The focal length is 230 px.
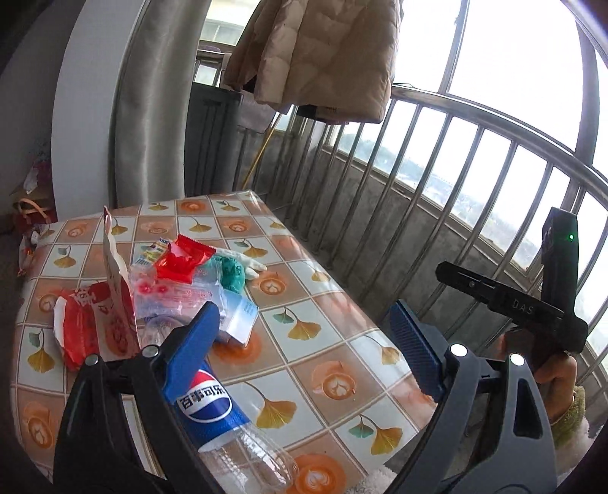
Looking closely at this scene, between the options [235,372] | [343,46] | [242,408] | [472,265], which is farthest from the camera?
[472,265]

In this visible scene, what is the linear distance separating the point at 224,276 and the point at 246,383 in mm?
156

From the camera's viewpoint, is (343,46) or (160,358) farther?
(343,46)

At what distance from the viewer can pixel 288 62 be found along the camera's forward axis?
69.5cm

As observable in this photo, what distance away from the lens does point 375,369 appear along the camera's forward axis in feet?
0.937

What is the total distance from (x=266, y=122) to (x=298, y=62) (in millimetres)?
607

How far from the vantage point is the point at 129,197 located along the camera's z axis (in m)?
0.678

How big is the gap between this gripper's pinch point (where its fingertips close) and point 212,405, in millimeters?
125

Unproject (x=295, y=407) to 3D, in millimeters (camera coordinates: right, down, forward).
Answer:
(-12, 189, 219)

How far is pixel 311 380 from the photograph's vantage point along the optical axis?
0.840 ft

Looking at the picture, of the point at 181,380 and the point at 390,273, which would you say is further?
the point at 390,273

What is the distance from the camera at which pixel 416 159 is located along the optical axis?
0.874m

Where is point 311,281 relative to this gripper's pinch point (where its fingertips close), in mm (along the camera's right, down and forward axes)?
(11, 36, 294)

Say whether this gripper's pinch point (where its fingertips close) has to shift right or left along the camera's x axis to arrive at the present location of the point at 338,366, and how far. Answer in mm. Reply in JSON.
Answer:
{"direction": "right", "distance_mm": 44}

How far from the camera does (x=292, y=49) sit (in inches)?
26.20

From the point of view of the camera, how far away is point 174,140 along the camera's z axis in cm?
72.0

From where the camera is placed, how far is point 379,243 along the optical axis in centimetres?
109.9

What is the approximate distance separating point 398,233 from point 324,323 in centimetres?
72.6

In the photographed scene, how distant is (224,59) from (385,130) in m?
1.053

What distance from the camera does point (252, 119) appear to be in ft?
4.034

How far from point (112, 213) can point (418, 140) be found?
3.606ft

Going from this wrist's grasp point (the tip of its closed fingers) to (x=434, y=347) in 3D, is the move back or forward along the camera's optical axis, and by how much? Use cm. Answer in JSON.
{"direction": "back", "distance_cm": 5.6}

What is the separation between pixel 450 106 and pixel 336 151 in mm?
736

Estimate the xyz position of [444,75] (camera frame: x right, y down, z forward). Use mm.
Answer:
(726, -867, 816)

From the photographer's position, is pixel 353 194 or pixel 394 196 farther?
pixel 353 194

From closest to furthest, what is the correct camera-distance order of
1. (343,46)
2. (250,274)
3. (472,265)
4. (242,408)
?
1. (242,408)
2. (250,274)
3. (343,46)
4. (472,265)

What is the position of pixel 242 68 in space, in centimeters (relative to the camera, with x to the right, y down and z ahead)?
(-25.5, -70.6, 73.2)
